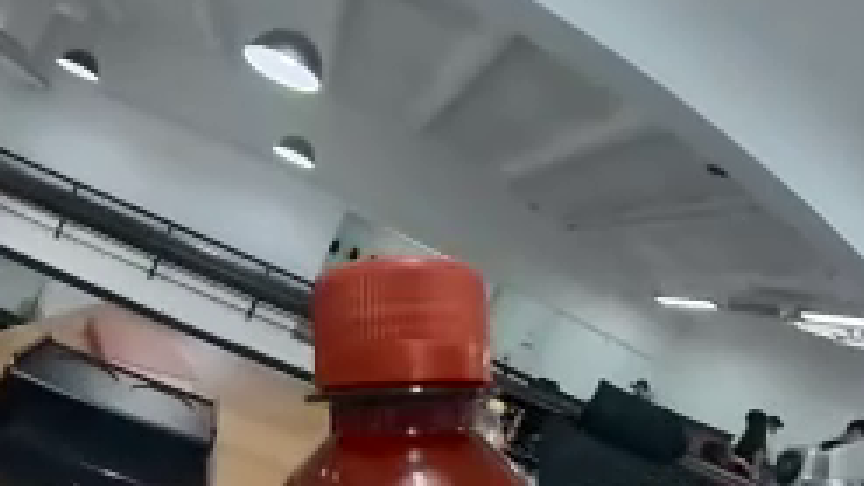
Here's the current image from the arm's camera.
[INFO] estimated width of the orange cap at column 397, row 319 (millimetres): 31
